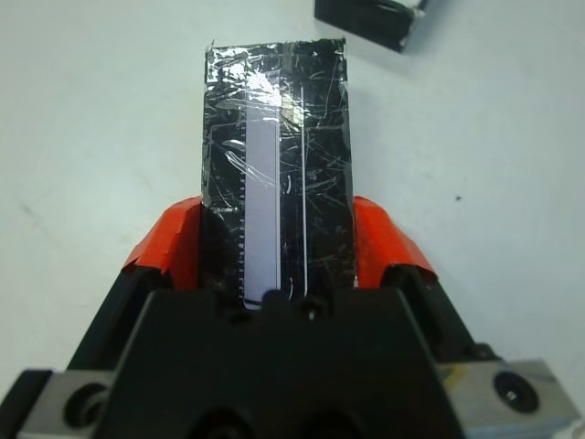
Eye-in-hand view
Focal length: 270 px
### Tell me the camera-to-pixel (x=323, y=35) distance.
The distance from the camera to pixel (x=323, y=35) is 5.5 inches.

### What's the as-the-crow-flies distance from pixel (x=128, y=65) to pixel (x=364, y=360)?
As the crow flies, pixel (x=128, y=65) to pixel (x=364, y=360) is 6.9 inches.

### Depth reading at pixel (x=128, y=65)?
In this image, the depth of pixel (x=128, y=65) is roughly 5.8 inches.

